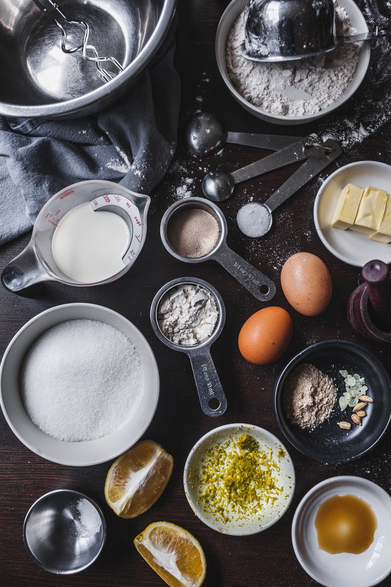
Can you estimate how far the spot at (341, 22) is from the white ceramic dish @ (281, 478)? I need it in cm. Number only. 41.1
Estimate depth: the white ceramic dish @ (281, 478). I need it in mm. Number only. 409
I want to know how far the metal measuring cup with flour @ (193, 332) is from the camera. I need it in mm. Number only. 404
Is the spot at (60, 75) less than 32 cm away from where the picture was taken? no
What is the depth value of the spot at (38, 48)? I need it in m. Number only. 0.415
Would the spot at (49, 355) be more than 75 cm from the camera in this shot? no
